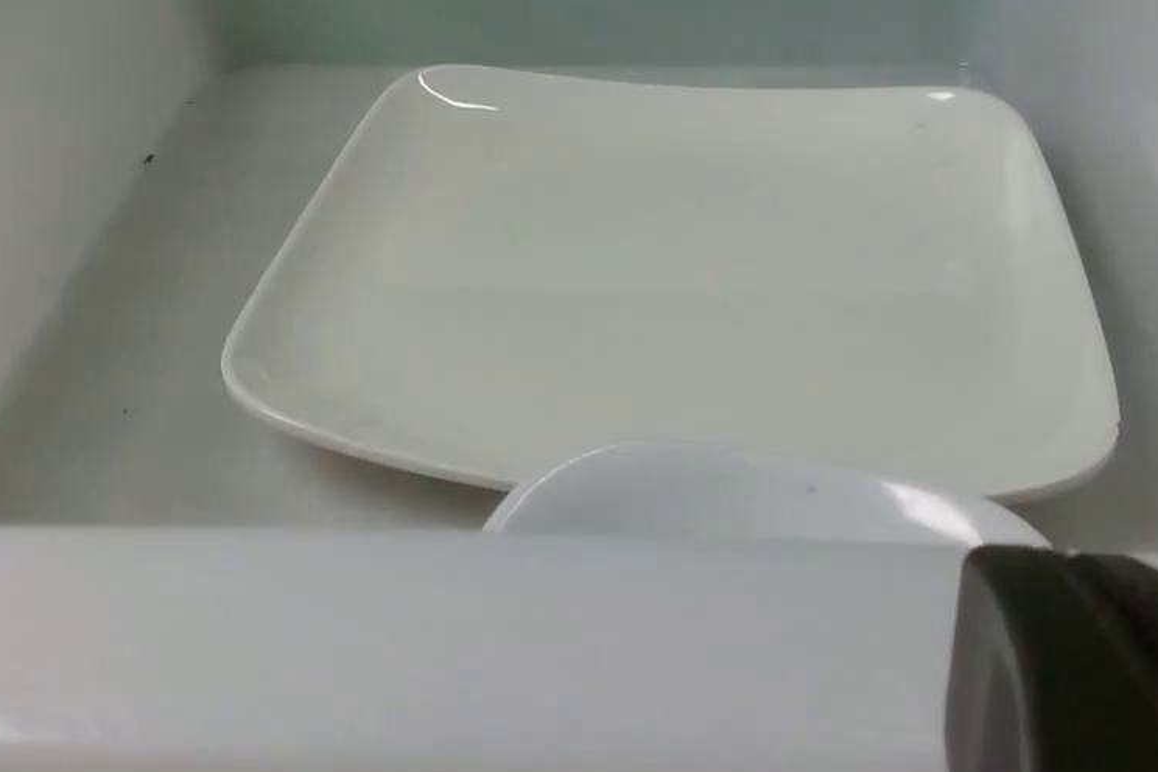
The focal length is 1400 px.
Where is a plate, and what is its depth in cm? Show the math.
Pixel: (598, 260)
Edge pixels: (269, 266), (1091, 303)
Apparent size = √((1091 - 269)² + (303 - 266)²) = 823 px
Physical size ≈ 25.3 cm
Depth = focal length · physical size / apparent size = 1400 · 25.3 / 823 = 43.0 cm
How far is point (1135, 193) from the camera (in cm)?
43.8
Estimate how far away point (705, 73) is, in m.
0.608
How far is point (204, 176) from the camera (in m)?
0.533
